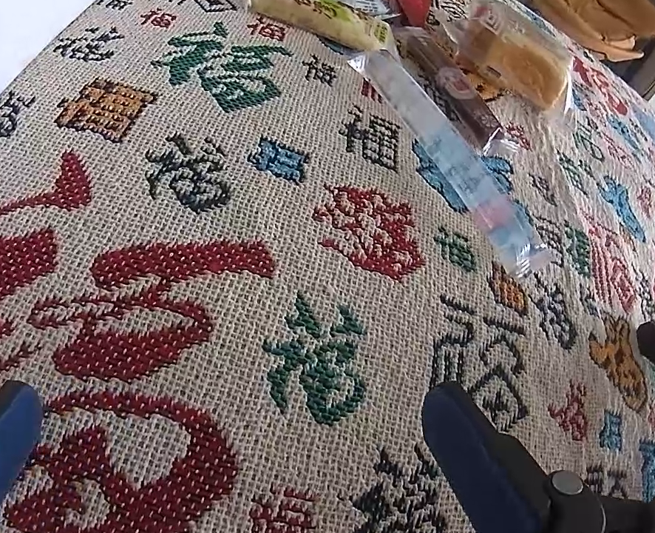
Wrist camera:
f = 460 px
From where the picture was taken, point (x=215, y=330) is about 5 in away.
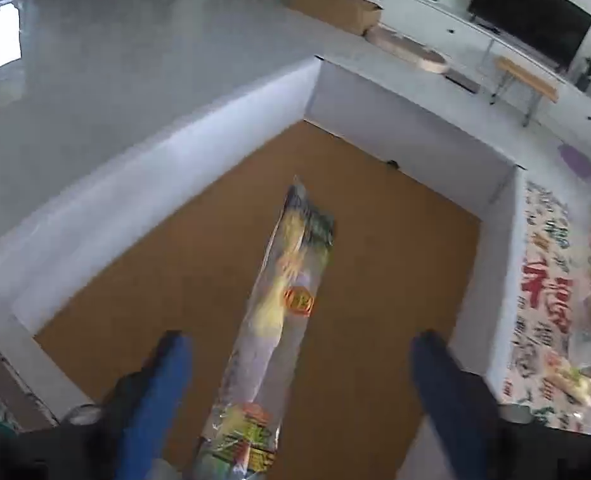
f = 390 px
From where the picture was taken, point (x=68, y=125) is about 54 in away.
